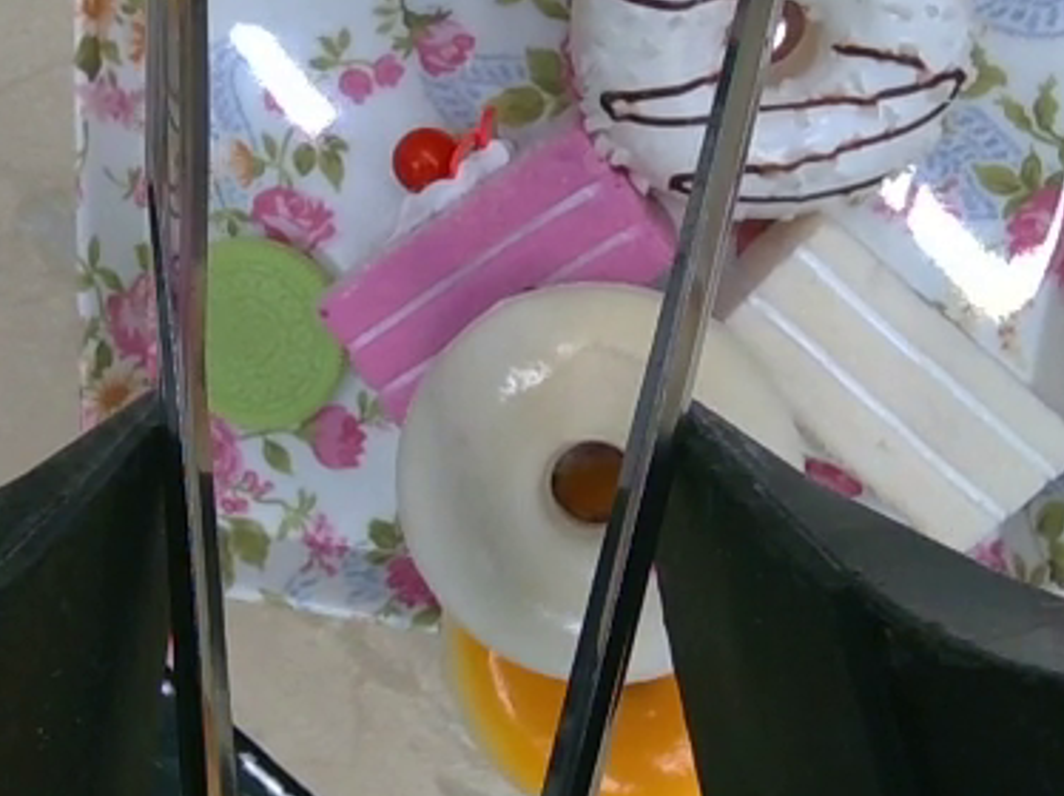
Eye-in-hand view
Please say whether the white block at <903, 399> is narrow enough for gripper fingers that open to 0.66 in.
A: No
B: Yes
A
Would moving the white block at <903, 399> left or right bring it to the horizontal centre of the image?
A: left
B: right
A
